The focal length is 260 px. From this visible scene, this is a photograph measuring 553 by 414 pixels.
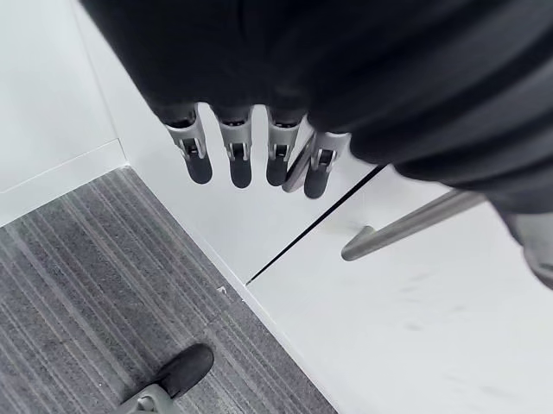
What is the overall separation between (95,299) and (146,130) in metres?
0.385

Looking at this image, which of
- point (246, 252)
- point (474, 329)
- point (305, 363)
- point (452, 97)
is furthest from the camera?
point (305, 363)

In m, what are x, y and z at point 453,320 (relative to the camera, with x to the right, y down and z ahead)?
(0.131, 0.083, 0.201)

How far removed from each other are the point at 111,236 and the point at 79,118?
26.2cm

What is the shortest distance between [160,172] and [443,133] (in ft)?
1.761

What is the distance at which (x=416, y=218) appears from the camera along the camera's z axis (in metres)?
0.132

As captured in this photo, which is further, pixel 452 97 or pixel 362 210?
pixel 362 210

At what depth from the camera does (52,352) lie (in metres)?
0.511

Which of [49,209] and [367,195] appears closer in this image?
[367,195]

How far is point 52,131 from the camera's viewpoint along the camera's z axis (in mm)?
453

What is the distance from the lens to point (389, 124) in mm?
66

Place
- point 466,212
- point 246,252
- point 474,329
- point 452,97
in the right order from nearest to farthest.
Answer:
point 452,97 < point 466,212 < point 474,329 < point 246,252

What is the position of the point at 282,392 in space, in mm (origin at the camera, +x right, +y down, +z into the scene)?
(-2, 403, 586)

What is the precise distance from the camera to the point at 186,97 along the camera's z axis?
0.278 ft

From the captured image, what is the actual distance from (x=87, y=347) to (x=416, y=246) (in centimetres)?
64.9

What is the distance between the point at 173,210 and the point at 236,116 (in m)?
0.562

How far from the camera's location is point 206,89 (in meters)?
0.080

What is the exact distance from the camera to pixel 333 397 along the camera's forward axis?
0.558 metres

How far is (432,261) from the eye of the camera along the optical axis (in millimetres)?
184

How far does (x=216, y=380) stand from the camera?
56.8 cm

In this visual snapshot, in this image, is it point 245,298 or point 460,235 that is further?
point 245,298

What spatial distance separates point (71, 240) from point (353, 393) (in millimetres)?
656

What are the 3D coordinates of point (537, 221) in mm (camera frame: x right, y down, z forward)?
(73, 3, 75)
